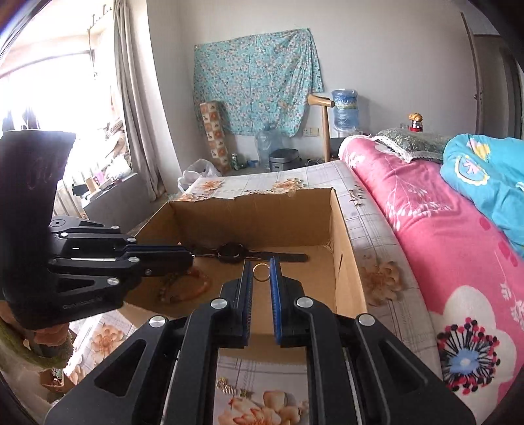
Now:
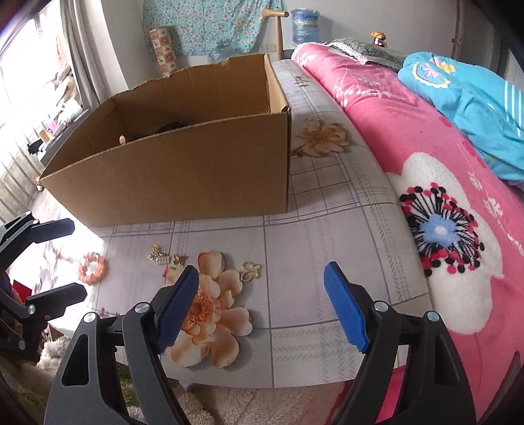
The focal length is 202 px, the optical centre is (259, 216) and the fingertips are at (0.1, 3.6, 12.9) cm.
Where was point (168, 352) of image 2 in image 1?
out of view
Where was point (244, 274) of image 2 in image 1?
[302, 410]
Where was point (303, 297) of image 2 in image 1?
out of view
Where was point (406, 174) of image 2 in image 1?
[447, 312]
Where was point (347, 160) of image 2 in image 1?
[399, 308]
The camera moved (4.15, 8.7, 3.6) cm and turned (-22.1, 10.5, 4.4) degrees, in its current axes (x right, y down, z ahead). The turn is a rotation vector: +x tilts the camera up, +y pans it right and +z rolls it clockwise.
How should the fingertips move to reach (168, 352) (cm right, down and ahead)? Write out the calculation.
Same point in image 1: out of view, so can't triangulate
Depth by eye ≈ 13.7 cm
Right of the camera ≈ -8.2 cm
Down from the camera ≈ 12.3 cm
From the fingertips = (right, down, depth) - fingertips = (-8.2, 12.3, 13.7) - (0.1, 3.6, 12.9) = (-8.3, 8.7, 0.8) cm
If I closed now, would that point be between the fingertips? no
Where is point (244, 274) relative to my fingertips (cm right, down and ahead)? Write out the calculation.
Same point in image 1: (302, 410)
Lens distortion: too large to triangulate
Depth by eye ≈ 17.6 cm
Right of the camera ≈ -1.4 cm
Down from the camera ≈ 5.2 cm
From the fingertips = (right, down, depth) - fingertips = (-1.4, 5.2, 17.6) - (0.1, 3.6, 12.9) = (-1.5, 1.6, 4.7) cm
If I closed now, would that point be between the fingertips? no
